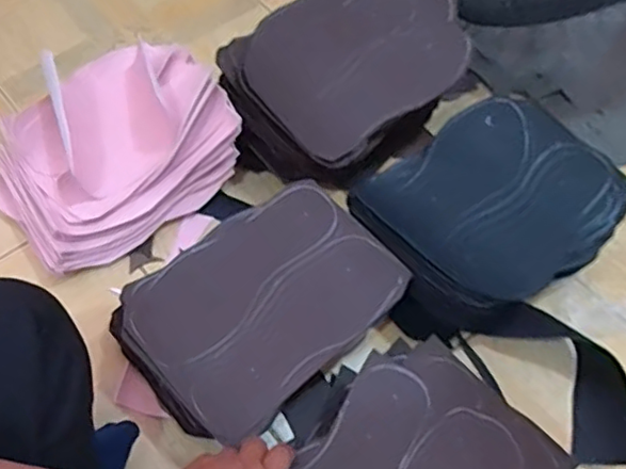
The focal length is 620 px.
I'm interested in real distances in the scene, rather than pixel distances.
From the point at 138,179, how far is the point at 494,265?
0.39 metres

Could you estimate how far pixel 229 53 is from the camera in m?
0.77

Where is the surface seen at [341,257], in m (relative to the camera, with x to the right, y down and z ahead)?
(0.025, 0.026, 0.676)

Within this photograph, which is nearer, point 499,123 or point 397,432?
point 397,432

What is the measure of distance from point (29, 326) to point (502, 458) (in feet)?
1.40

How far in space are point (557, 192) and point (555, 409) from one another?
231 millimetres

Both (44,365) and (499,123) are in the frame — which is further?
(499,123)

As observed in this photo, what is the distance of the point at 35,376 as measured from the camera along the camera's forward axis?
442mm

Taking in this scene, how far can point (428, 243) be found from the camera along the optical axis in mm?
705

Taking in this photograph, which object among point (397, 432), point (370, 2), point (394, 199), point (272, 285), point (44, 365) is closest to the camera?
point (44, 365)

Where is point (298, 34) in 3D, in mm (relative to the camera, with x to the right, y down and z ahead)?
(-26, -239, 798)

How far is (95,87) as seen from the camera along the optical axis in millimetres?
772

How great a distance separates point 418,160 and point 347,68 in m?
0.14

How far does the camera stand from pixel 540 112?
803mm

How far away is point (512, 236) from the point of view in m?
0.71

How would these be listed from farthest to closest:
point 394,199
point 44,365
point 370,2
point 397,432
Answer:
1. point 370,2
2. point 394,199
3. point 397,432
4. point 44,365

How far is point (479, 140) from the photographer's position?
774 millimetres

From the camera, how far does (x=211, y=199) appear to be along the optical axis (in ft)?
2.50

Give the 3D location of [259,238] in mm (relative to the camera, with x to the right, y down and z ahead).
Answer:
(-60, 5, 665)

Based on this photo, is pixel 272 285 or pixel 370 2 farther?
pixel 370 2

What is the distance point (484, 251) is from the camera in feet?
2.31

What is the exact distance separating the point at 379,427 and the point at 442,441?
2.16 inches

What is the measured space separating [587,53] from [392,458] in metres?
0.66
